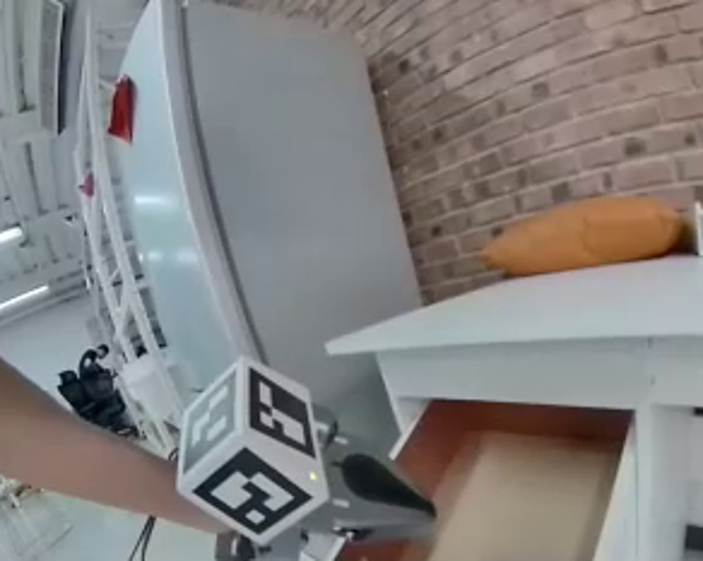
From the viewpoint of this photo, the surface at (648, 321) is 16.5 cm away.
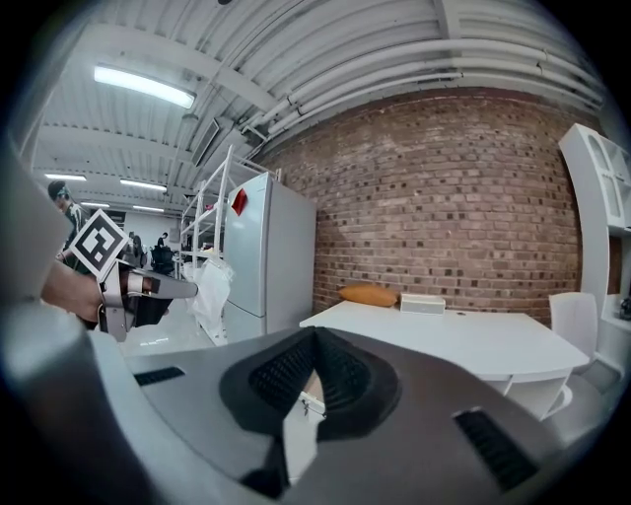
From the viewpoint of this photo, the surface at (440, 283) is 77.7 cm away.
